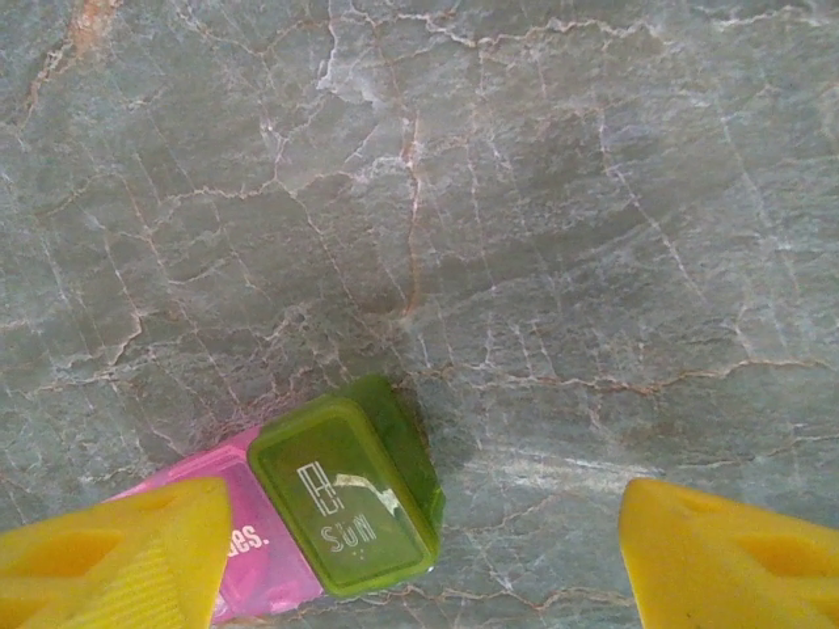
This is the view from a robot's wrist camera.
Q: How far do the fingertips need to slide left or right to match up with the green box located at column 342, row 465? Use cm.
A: Should be 1.7 centimetres to the left.
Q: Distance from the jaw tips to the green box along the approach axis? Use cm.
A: Looks like 0.9 centimetres.
